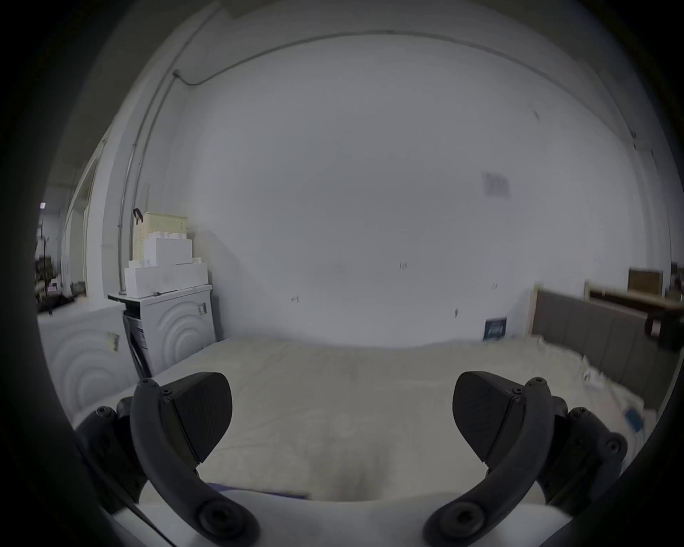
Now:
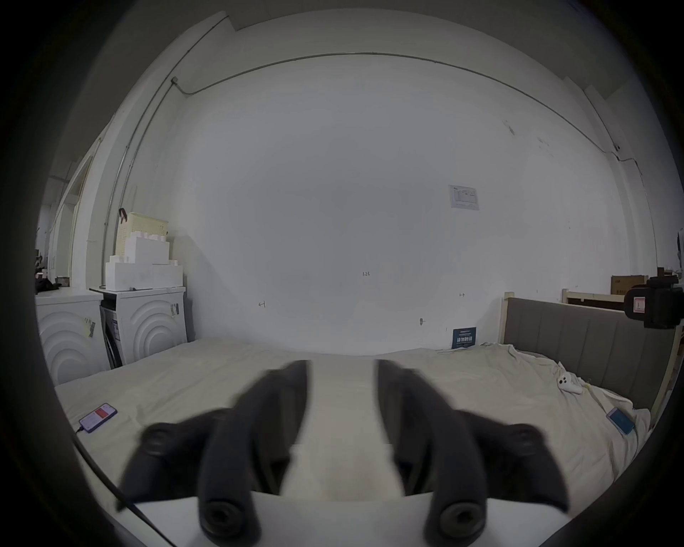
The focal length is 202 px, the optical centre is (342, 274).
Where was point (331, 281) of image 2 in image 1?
[367, 273]
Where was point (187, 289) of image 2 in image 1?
[213, 286]
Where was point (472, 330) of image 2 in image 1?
[503, 321]
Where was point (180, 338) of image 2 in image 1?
[210, 338]
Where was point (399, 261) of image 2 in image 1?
[435, 252]
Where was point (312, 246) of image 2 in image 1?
[347, 238]
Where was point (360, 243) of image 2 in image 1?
[396, 234]
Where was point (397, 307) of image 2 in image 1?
[433, 299]
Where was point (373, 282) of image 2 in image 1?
[410, 274]
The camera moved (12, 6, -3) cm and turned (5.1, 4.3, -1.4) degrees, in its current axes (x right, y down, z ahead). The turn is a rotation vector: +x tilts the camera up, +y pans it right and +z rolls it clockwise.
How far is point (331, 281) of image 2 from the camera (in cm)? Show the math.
Match in image 1: (367, 273)
Lens distortion: small
Without the rotation = (367, 273) rotated by (-5.1, -4.3, 1.4) degrees = (352, 291)
Disparity in x = 352 - 331 = 21 px
Pixels from centre = 352 - 342 = 10 px
Depth = (focal length · move right - pixels from centre · move ahead) / disparity = (202 · 12 - 10 · (-3)) / 21 = (2424 - (-30)) / 21 = 2454 / 21 = 116.9 cm
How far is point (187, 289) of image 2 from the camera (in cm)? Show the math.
Match in image 1: (213, 286)
Lens distortion: too large to triangulate
Depth by eye ≈ 124.2 cm
